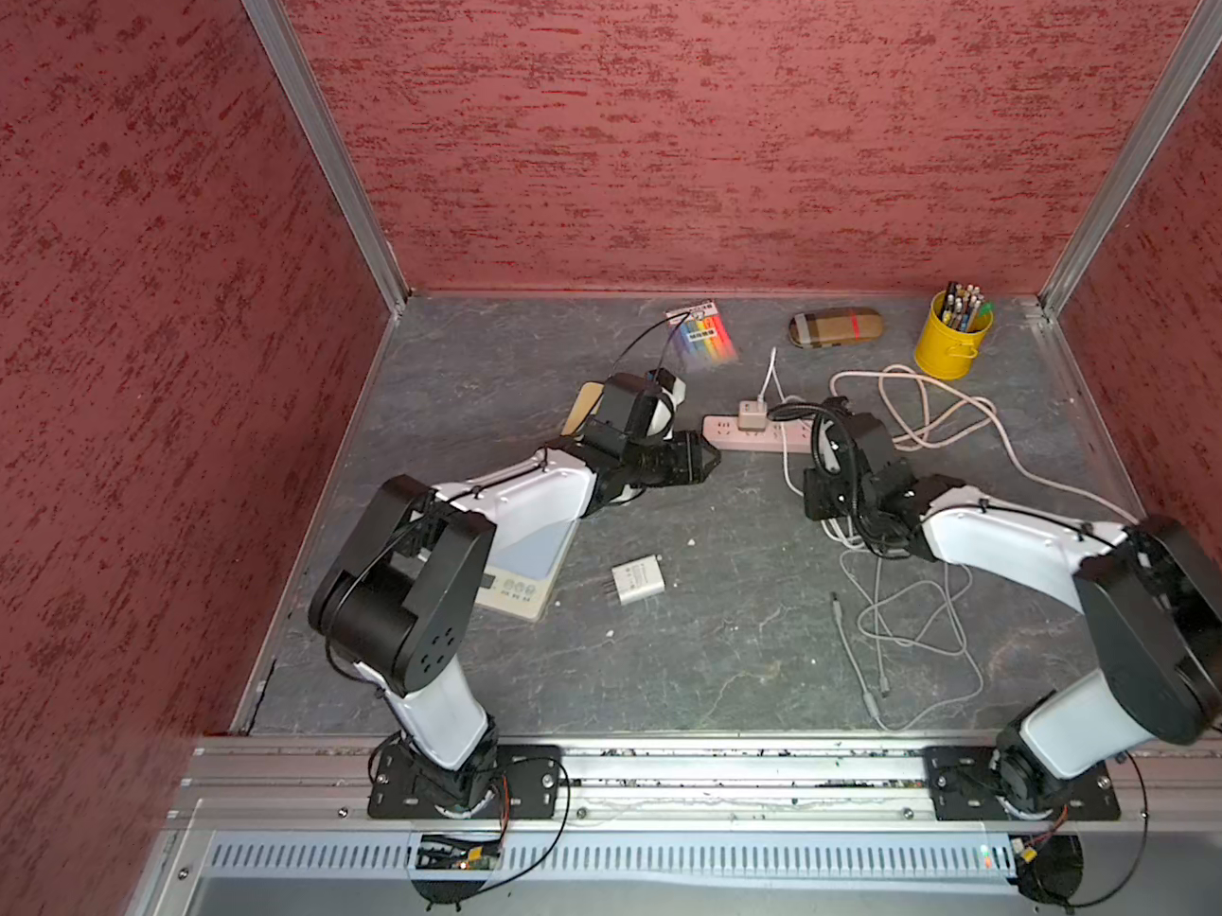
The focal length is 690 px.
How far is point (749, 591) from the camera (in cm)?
89.7
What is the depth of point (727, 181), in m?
1.065
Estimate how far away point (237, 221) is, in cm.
83.8
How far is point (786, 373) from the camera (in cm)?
113.9
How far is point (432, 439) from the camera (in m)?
1.042
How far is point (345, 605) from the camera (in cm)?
47.6
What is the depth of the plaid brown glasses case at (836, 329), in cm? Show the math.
Edge pixels: (787, 329), (884, 329)
Physical size ~ 16.6 cm
Size in the image = 884 - 787 = 97 px
Distance = focal length * physical size / size in the image = 690 * 16.6 / 97 = 118.1 cm
